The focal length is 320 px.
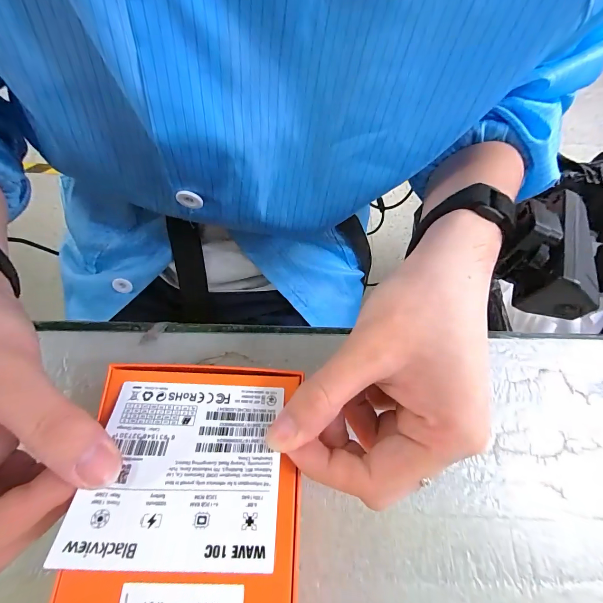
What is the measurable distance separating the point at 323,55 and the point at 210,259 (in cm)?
22.2

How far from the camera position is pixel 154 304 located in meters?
0.365

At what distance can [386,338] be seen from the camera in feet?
0.442

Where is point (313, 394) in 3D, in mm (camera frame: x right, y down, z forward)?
(5, 39, 133)

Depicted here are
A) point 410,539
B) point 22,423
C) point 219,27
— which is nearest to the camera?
point 22,423

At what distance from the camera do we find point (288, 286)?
0.367 m

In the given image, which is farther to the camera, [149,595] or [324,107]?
[324,107]

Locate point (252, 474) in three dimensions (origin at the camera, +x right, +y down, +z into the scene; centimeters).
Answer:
(-2.0, 7.2, 13.2)

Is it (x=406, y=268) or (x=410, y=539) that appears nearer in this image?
(x=406, y=268)

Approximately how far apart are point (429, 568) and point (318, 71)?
0.288m

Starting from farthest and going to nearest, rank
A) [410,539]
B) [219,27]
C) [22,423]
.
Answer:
[410,539]
[219,27]
[22,423]

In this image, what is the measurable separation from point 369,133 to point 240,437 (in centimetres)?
18.9

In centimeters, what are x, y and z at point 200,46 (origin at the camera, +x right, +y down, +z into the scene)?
(-5.1, -12.9, 16.0)

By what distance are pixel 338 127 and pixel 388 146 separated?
34 millimetres

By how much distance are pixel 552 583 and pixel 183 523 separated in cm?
20.7

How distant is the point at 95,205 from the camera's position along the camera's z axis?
331 mm

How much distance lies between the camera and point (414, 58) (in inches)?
6.64

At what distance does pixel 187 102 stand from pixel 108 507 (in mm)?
197

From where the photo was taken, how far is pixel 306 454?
0.447 feet

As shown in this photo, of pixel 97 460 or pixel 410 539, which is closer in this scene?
pixel 97 460

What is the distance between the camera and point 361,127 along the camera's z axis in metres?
0.199

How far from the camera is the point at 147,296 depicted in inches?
14.34

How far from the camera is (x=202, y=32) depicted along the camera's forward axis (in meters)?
0.156
